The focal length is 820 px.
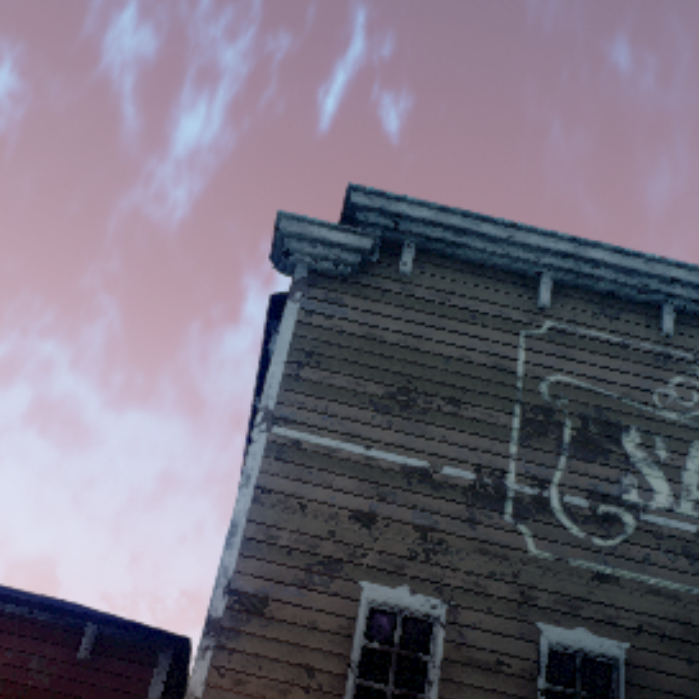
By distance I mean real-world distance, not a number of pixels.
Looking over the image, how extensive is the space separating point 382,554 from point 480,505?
4.50 feet

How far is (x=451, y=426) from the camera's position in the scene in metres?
10.2

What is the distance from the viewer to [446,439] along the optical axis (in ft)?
33.1

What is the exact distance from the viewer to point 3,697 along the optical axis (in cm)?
973

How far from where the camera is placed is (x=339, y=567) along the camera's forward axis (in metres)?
8.77

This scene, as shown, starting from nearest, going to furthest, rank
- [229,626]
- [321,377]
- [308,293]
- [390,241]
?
[229,626] < [321,377] < [308,293] < [390,241]

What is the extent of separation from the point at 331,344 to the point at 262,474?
2139 millimetres

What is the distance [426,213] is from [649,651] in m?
6.32

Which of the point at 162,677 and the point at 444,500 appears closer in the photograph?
the point at 444,500

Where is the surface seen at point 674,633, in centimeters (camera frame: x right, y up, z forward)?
(360, -318, 907)

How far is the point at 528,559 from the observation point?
9.31 m

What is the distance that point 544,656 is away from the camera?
8552mm

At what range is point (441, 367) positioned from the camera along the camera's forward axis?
10771 mm

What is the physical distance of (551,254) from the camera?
12064 millimetres

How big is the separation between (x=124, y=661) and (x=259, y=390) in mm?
4549

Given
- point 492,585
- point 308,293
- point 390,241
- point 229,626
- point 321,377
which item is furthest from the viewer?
point 390,241

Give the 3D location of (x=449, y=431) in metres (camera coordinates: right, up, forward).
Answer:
(1.19, -1.05, 10.20)

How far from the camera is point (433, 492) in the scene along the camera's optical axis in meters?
9.59

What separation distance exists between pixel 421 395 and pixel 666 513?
3.25 meters

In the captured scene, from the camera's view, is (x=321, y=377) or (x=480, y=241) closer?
(x=321, y=377)

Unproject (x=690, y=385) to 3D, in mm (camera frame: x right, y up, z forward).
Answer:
(4379, -571, 11375)

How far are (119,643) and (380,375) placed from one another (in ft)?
16.6

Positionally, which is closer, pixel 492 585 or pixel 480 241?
pixel 492 585
